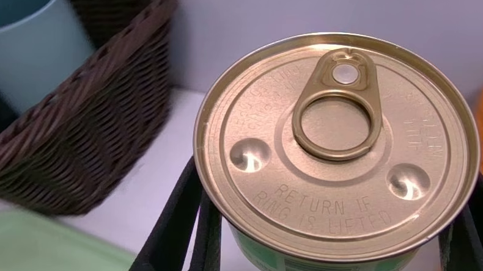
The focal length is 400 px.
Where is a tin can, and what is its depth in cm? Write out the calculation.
Location: (336, 160)
Edge pixels: (235, 62), (425, 242)
Size in pixels = sqrt((425 - 235)^2 + (242 - 62)^2) = 262 px
Physical size ≈ 6.6 cm
Distance from the camera = focal length * physical size / size in pixels = 400 * 6.6 / 262 = 10.1 cm
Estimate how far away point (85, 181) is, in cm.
26.0
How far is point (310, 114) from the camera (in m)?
0.099
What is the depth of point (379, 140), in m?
0.096
